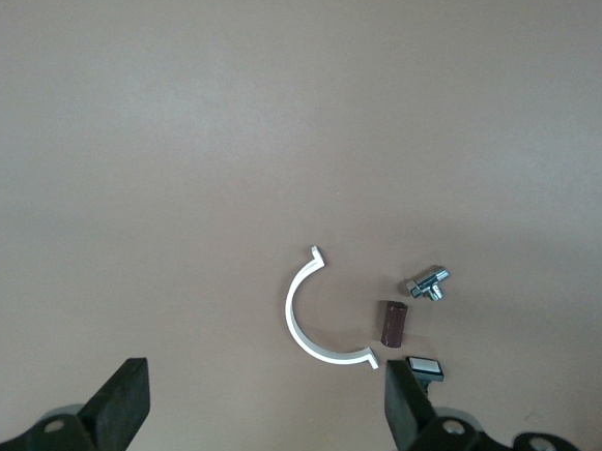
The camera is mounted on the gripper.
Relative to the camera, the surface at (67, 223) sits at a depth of 61.5 cm.
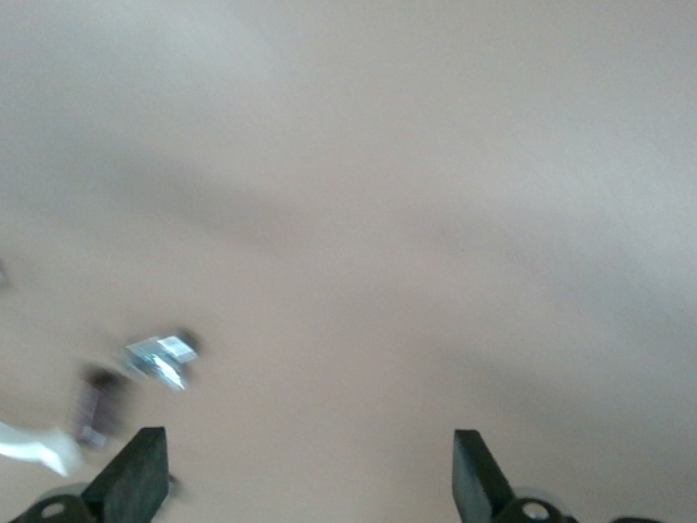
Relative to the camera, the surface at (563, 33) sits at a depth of 32.0 cm.
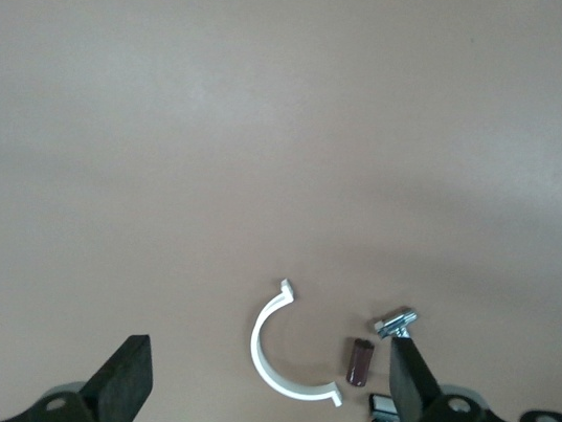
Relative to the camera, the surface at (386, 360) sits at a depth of 59.1 cm.
